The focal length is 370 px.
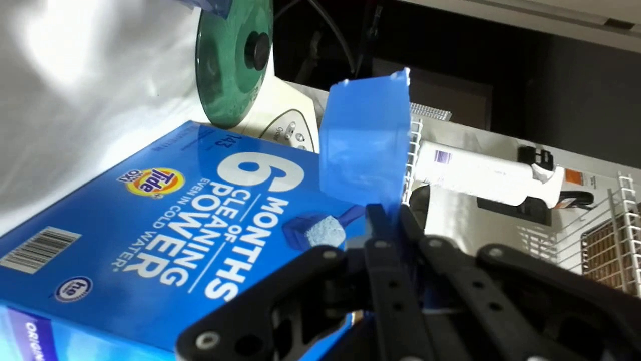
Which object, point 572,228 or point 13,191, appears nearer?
point 13,191

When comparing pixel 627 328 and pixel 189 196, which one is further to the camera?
pixel 189 196

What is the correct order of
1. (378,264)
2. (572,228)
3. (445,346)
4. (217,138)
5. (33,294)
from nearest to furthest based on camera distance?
(445,346)
(378,264)
(33,294)
(217,138)
(572,228)

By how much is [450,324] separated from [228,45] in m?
0.452

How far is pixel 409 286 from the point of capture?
0.317ft

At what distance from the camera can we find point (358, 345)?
85 mm

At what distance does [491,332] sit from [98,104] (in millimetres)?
329

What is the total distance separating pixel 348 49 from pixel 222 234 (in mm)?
2160

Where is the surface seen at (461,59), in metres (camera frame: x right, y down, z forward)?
(1.279, -1.144, 3.402)

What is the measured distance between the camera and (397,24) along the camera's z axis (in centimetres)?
315.3

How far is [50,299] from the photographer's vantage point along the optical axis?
0.214 m

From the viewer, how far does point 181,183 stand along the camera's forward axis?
13.21 inches

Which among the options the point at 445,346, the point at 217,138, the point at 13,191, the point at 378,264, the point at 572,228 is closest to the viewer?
the point at 445,346

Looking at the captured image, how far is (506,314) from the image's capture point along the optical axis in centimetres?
8.6

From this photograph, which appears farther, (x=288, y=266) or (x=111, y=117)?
(x=111, y=117)

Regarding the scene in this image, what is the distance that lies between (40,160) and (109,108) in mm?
75

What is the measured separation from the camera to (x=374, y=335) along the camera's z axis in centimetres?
8.7

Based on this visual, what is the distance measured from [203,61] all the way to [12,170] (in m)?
0.244

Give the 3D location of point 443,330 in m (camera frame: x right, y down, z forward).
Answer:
(0.029, 0.036, 0.089)

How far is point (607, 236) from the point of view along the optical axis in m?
0.888

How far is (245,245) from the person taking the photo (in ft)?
0.900

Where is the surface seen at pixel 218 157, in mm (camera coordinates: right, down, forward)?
(-111, -27, 387)

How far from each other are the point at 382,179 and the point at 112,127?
0.273 m
